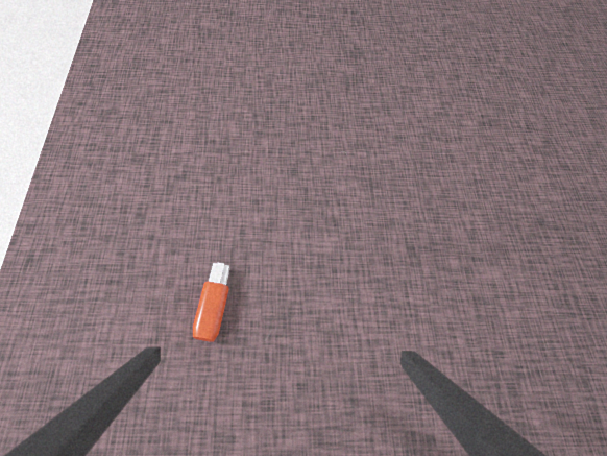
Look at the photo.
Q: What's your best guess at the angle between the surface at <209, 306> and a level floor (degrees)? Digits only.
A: 1
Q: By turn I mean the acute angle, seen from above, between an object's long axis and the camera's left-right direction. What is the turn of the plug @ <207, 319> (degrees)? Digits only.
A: 83
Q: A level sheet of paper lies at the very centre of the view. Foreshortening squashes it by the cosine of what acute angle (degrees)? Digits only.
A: 29
